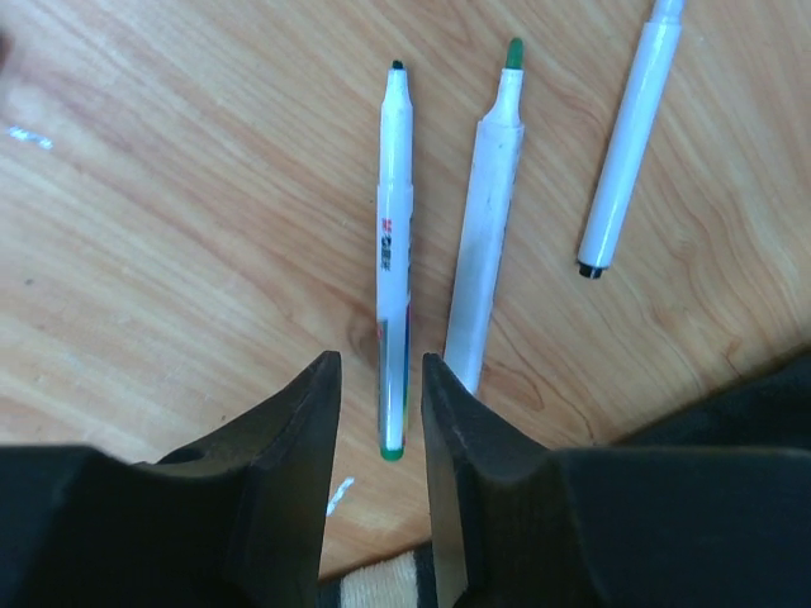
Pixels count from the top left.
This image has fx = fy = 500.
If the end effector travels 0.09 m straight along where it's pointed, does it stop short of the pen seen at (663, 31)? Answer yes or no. No.
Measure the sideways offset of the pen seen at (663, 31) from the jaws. Right 0.073 m.
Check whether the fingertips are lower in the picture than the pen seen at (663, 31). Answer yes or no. Yes.
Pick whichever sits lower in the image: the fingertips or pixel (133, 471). Pixel (133, 471).
